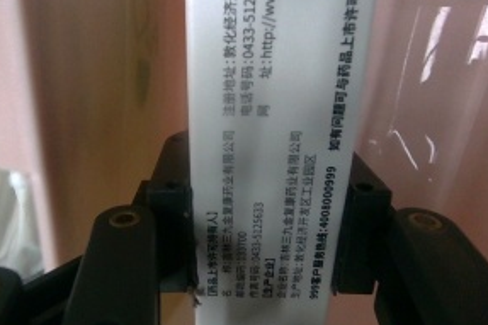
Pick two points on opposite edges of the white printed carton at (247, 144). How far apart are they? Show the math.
Physical size ≈ 3.1 cm
Opposite edges: (189, 144), (354, 144)
Size in pixels = 354 - 189 = 165 px
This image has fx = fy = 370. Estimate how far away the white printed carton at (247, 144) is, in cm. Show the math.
Depth = focal length · physical size / size in pixels = 370 · 3.1 / 165 = 7.0 cm
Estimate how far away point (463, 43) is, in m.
0.168
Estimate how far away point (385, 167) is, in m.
0.196
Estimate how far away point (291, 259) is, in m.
0.079
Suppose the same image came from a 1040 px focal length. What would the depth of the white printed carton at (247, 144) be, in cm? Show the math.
Depth = focal length · physical size / size in pixels = 1040 · 3.1 / 165 = 19.5 cm
